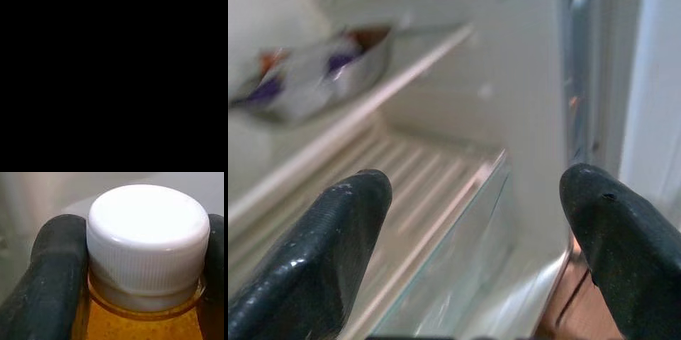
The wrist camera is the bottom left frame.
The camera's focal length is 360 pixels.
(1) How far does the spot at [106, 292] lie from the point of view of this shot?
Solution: Approx. 81 millimetres.
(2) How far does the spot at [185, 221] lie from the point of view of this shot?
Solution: Approx. 78 millimetres.
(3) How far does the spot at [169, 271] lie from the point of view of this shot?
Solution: Approx. 75 millimetres.
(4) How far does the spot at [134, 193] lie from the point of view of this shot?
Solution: Approx. 88 millimetres.
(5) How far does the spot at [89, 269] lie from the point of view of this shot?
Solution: Approx. 81 millimetres.
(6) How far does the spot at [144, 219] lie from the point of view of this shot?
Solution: Approx. 78 millimetres.
